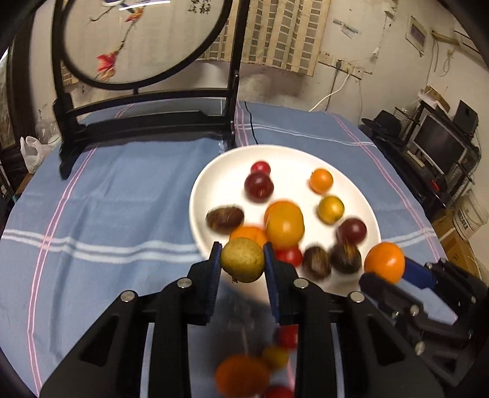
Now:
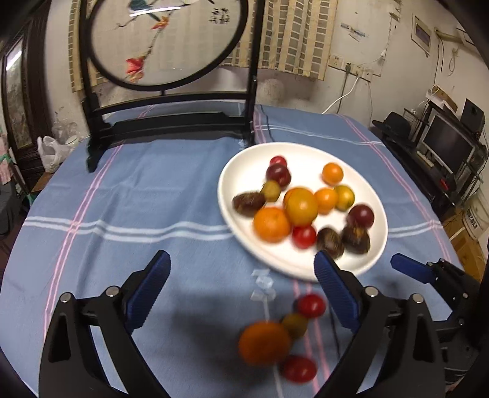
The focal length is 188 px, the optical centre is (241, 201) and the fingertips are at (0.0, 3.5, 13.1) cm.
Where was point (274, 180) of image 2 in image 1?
[254, 191]
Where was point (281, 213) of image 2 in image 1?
[260, 234]
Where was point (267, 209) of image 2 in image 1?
[246, 228]
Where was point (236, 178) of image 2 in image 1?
[211, 188]
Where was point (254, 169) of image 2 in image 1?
[233, 177]
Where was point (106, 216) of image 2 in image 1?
[75, 232]
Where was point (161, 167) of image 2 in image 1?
[133, 174]
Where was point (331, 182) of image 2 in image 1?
[319, 190]
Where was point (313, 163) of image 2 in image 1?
[299, 168]
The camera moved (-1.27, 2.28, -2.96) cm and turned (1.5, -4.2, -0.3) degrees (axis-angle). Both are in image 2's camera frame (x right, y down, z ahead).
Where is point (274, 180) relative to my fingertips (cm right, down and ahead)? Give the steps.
Same point in image 1: (254, 191)
Lens distortion: small
Corrected for the turn = (254, 191) rotated by (-1.5, 4.2, 0.3) degrees = (268, 196)
Parallax in y = 196 - 180 = 16 px
Pixels from centre = 196 - 201 = -5 px
Depth = (focal length * move down - pixels from centre * move ahead) / parallax = (188 * 2.28 - (-5) * (-2.96)) / 16 = (428.64 - 14.8) / 16 = 413.84 / 16 = 25.9 cm
Right of the camera = (x - centre x) * depth / focal length = (274 - 241) * 25.9 / 188 = 4.5 cm
Down from the camera = (y - centre y) * depth / focal length = (180 - 201) * 25.9 / 188 = -2.9 cm
From the fingertips = (right, down, depth) - fingertips = (4.5, -2.9, 25.9) - (0.0, 3.5, 13.1) = (4.5, -6.4, 12.8) cm
If I closed now, would that point be between the fingertips? no
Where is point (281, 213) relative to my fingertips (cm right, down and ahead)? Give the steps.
Same point in image 1: (260, 234)
Lens distortion: small
Corrected for the turn = (260, 234) rotated by (-1.5, 4.2, 0.3) degrees = (274, 240)
Parallax in y = 240 - 213 = 27 px
Pixels from centre = 240 - 201 = 39 px
Depth = (focal length * move down - pixels from centre * move ahead) / parallax = (188 * 2.28 - 39 * (-2.96)) / 27 = (428.64 - (-115.44)) / 27 = 544.08 / 27 = 20.2 cm
Right of the camera = (x - centre x) * depth / focal length = (281 - 241) * 20.2 / 188 = 4.3 cm
Down from the camera = (y - centre y) * depth / focal length = (213 - 201) * 20.2 / 188 = 1.3 cm
From the fingertips = (right, down, depth) - fingertips = (4.3, 1.3, 20.2) - (0.0, 3.5, 13.1) = (4.3, -2.2, 7.1) cm
If I closed now, would that point be between the fingertips? no
